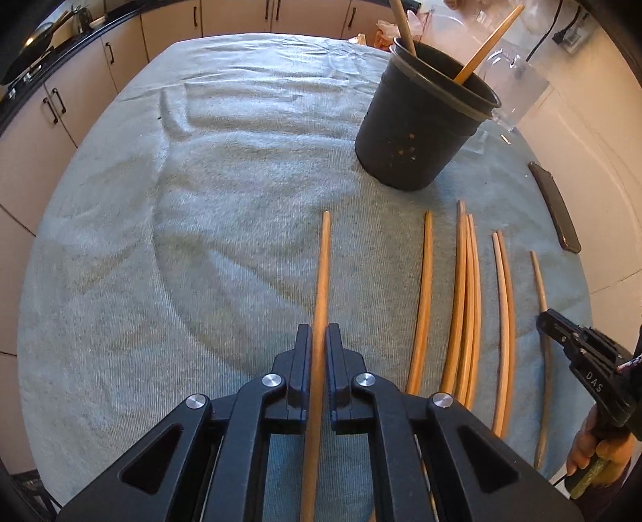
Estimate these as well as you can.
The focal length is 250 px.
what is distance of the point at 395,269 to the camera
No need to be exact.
About 6 in.
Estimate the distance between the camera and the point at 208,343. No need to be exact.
It's 5 in away.
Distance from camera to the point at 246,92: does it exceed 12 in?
no
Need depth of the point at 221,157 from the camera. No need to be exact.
6 in, roughly.
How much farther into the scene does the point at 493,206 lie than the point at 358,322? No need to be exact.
Estimated 3 in.
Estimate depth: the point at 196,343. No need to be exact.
Close to 5 in.
